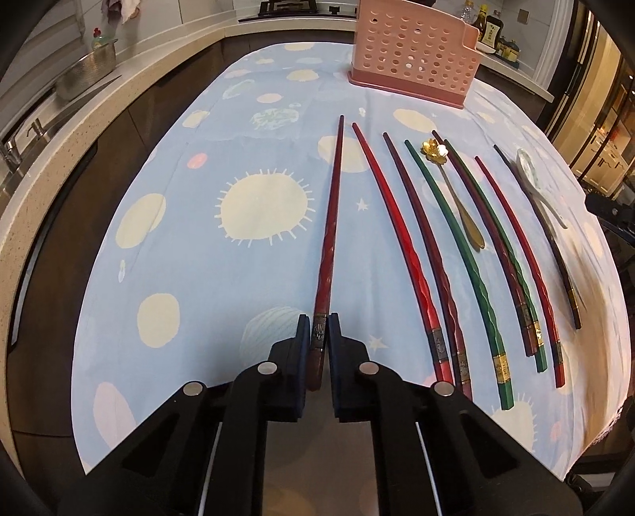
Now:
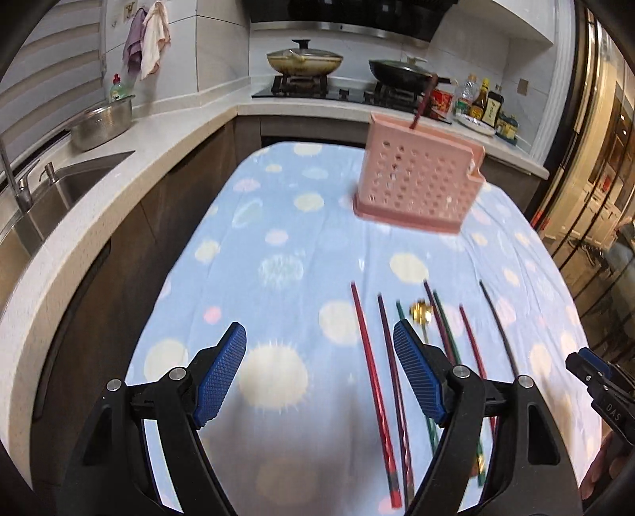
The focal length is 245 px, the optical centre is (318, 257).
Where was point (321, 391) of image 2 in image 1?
[325, 215]
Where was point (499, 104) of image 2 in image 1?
[498, 28]
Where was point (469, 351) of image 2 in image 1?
[494, 196]
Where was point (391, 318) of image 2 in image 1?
[401, 151]
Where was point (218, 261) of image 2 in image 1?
[206, 122]
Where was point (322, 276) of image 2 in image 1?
[320, 119]
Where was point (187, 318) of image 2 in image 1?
[169, 171]
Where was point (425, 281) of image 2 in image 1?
[433, 131]
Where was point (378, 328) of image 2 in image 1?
[387, 157]
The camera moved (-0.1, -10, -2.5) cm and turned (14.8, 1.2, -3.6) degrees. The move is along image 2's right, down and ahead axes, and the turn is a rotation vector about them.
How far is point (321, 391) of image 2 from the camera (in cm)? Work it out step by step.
In image 1: (325, 215)
Lens distortion: too large to triangulate
Depth by eye ≈ 18.8 cm
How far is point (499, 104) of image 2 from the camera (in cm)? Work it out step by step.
In image 1: (498, 28)
Lens distortion: too large to triangulate
Depth by eye ≈ 74.7 cm
